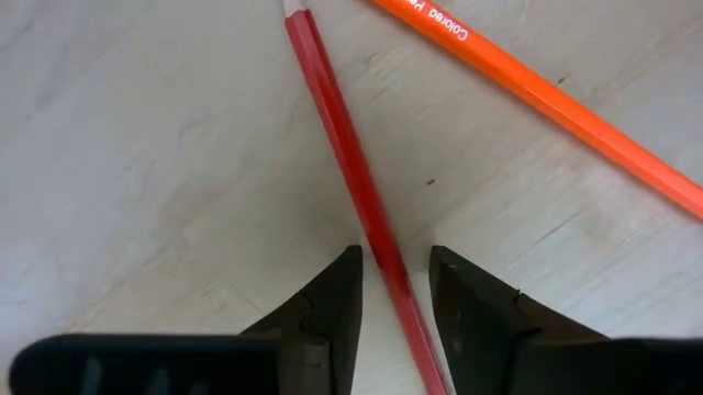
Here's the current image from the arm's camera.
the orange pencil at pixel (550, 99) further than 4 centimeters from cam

Yes

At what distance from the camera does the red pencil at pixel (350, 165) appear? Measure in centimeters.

8.6 centimeters

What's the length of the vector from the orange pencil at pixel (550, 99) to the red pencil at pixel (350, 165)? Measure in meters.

0.050 meters

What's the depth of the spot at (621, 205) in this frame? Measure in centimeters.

9.6 centimeters

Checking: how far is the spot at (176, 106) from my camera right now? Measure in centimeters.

8.0 centimeters

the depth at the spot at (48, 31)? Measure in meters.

0.074 meters

